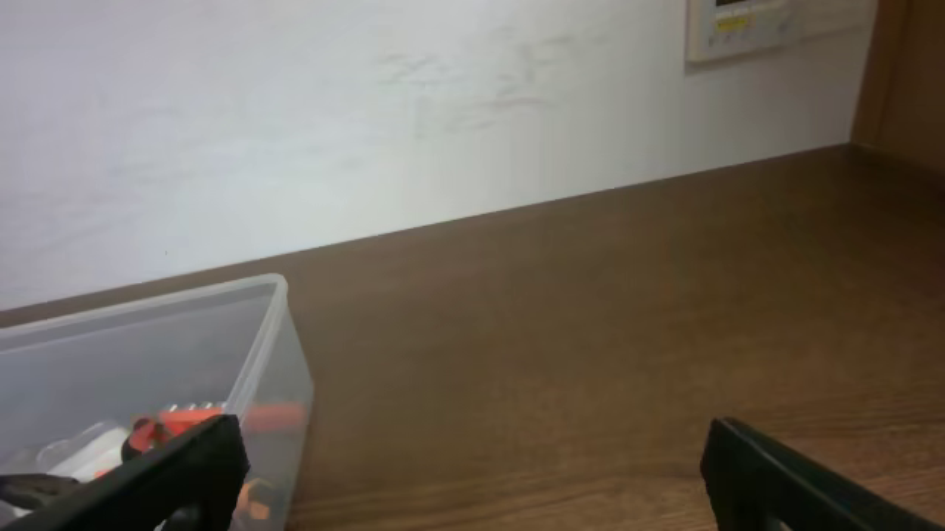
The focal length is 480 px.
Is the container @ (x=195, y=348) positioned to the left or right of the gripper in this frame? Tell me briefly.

Left, I think.

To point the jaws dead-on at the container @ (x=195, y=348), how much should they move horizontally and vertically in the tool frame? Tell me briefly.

It's 20.4 cm to the left and 13.3 cm down.

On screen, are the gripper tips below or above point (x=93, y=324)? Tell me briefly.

The gripper tips appear below point (x=93, y=324) in the photo.

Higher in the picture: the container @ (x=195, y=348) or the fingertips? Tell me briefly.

In the picture, the container @ (x=195, y=348) appears higher than the fingertips.

